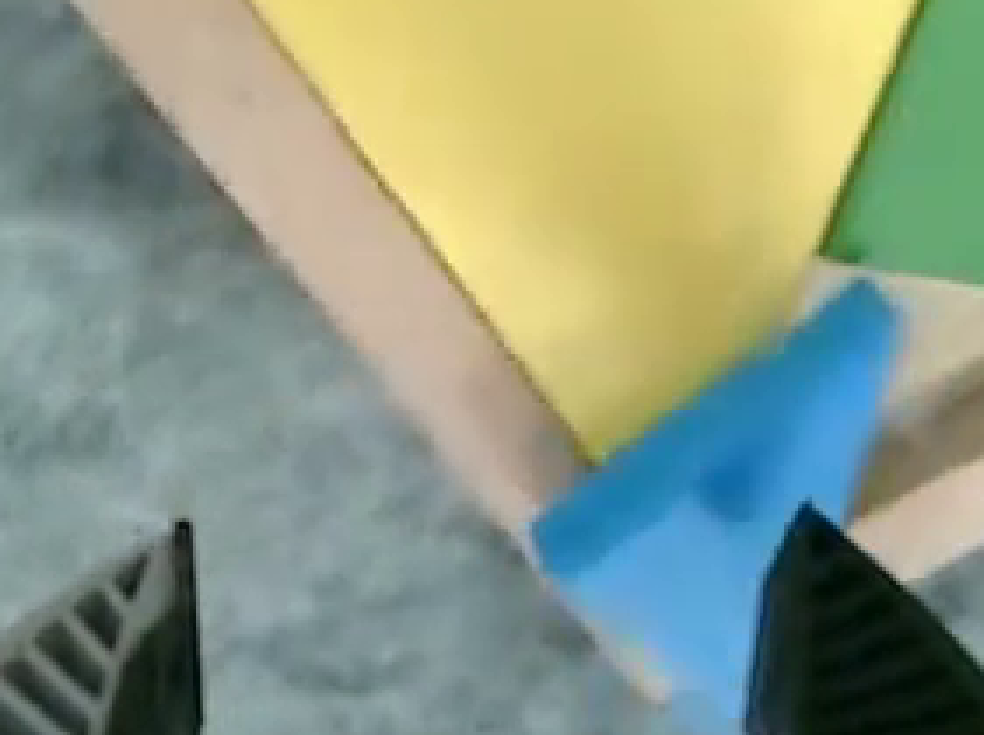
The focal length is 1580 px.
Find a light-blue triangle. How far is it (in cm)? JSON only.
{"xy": [660, 544], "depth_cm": 13.2}
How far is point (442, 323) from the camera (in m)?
0.130
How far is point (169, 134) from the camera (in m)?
0.126
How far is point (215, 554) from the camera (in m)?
0.150
